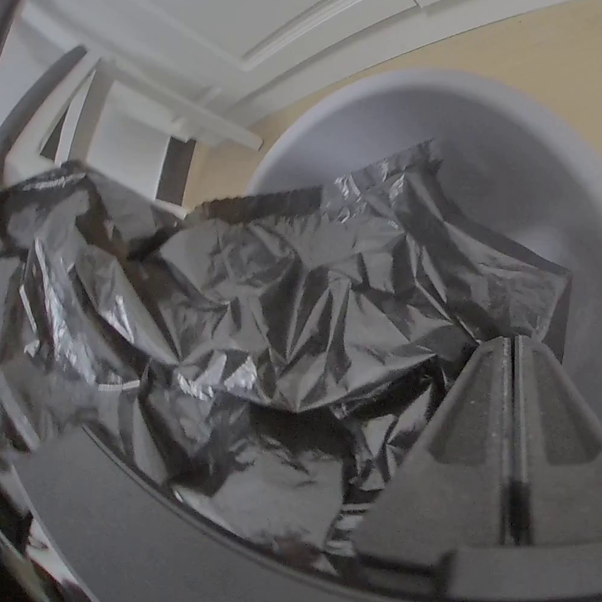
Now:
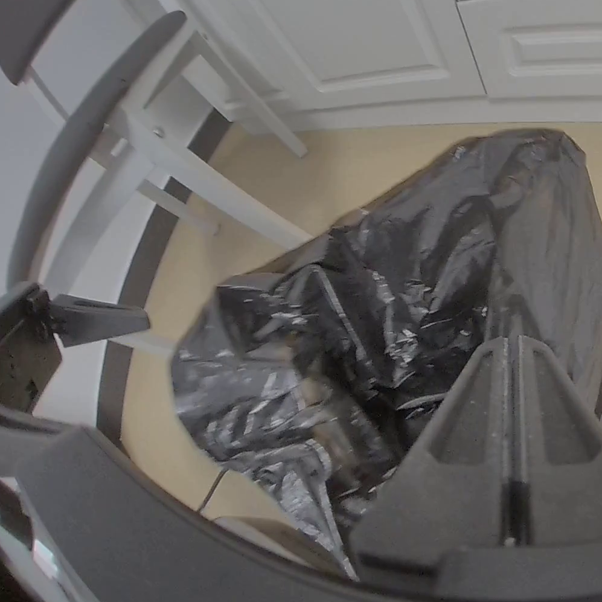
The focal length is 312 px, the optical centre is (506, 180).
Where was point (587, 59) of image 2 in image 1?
out of view
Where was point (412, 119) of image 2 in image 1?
[351, 66]
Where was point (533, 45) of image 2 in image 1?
out of view
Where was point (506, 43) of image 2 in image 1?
out of view
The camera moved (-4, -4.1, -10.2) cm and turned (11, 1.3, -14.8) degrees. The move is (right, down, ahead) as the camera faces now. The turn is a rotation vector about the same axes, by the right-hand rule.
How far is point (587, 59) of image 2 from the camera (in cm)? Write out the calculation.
Same point in image 1: out of view, so can't triangulate
Estimated depth: about 43.4 cm
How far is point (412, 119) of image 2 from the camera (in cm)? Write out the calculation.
Same point in image 1: (351, 66)
Lens distortion: too large to triangulate
Estimated depth: about 63.2 cm
